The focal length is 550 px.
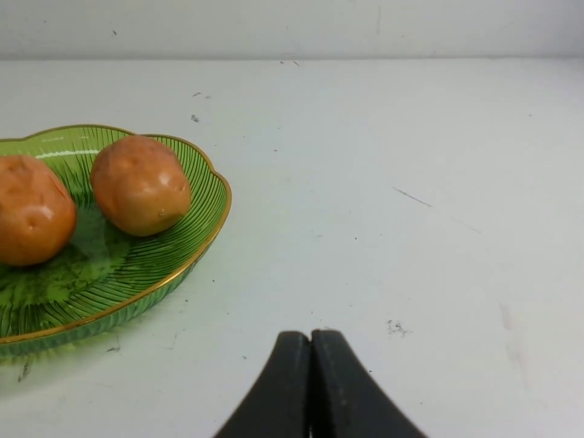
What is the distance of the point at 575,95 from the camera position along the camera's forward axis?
656 mm

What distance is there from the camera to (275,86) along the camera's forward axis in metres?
0.663

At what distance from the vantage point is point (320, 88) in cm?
66.1

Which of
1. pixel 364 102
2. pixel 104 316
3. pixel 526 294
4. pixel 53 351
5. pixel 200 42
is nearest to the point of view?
pixel 104 316

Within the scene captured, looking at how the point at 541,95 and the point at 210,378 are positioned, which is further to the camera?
the point at 541,95

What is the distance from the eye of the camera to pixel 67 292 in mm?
353

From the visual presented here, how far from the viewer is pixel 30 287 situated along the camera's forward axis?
1.174ft

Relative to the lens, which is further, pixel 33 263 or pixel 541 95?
pixel 541 95

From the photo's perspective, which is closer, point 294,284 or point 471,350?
point 471,350

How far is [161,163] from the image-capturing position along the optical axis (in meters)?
0.380

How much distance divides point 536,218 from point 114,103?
17.52 inches

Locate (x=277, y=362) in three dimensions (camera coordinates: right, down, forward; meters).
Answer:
(-0.003, 0.026, 0.099)

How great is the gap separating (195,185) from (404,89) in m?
0.351

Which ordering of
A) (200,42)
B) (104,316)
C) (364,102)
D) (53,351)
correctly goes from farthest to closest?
(200,42)
(364,102)
(53,351)
(104,316)

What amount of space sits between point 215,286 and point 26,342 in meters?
0.124

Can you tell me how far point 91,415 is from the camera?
0.279m

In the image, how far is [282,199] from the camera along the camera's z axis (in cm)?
45.4

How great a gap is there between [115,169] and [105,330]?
0.395 ft

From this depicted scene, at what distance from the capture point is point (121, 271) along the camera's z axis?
37.2cm

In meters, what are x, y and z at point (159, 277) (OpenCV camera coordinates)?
(-0.086, 0.038, 0.359)

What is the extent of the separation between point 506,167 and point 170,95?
371 millimetres

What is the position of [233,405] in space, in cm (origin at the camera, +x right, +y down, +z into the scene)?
(-3.0, 9.7, 28.5)

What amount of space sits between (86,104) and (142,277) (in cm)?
32.2
